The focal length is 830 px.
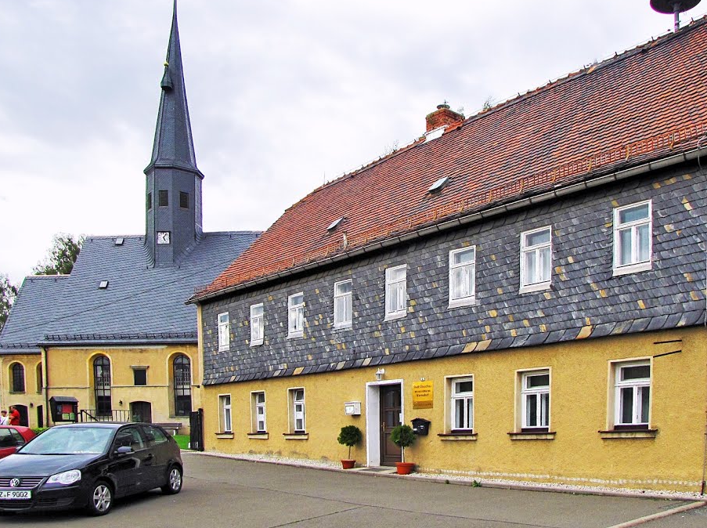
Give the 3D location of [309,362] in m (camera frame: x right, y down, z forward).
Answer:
(-1.17, 2.62, 22.08)

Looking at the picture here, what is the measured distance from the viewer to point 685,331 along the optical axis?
42.4ft

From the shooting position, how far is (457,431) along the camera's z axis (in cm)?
1720

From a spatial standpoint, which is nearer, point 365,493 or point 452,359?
point 365,493

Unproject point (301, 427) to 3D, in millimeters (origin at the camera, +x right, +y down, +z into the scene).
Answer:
(-1432, 4522, 22911)

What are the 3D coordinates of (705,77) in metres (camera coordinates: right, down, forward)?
(6.52, -3.44, 15.40)

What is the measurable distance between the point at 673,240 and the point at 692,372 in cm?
207

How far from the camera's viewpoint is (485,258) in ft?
54.8

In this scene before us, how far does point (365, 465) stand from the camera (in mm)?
19759

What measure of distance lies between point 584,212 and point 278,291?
11196 millimetres

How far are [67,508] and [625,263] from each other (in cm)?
963

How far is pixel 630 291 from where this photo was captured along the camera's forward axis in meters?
13.8

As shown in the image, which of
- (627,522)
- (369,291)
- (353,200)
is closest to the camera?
(627,522)

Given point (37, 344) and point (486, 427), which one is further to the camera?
point (37, 344)

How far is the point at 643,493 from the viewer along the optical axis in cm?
1250

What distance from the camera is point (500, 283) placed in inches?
641

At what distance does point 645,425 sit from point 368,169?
14.3 m

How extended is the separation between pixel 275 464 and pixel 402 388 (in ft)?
17.1

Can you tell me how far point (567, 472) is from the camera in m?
14.5

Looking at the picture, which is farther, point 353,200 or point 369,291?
point 353,200

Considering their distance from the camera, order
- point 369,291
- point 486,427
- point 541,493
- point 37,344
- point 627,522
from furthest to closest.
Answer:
point 37,344 → point 369,291 → point 486,427 → point 541,493 → point 627,522

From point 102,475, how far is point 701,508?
862cm

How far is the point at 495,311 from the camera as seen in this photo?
16.3m
